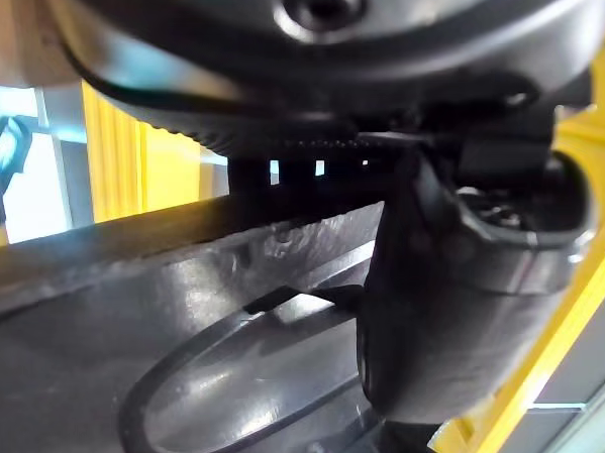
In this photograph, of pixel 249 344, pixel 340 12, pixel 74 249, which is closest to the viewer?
pixel 340 12

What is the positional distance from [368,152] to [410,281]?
3.1 centimetres

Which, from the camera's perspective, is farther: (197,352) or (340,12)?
(197,352)

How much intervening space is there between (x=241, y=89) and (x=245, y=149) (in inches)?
0.91

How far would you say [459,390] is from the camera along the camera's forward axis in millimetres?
67

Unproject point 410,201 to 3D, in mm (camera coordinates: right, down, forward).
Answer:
(21, -5, 58)

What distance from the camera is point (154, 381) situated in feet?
0.26

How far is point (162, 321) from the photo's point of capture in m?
0.07

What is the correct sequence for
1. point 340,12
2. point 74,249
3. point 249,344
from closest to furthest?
point 340,12, point 74,249, point 249,344

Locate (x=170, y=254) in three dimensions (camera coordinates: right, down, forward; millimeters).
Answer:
(-30, 6, 68)

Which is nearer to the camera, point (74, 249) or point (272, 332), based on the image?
point (74, 249)

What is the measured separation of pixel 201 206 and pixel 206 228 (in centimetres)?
1.2

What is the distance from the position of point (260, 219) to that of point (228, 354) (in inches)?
1.66

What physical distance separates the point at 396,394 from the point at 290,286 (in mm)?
40

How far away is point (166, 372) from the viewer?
0.264ft

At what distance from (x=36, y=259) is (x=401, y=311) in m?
0.08

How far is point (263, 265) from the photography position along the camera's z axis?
3.29 inches

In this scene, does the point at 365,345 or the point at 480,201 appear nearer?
the point at 480,201

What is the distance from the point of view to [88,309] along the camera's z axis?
0.219 feet

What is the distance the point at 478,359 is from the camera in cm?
6.0

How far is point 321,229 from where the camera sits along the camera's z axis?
87 millimetres

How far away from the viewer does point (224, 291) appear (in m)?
0.08

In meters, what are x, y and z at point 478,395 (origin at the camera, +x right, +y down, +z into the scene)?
(0.041, 0.040, 0.068)
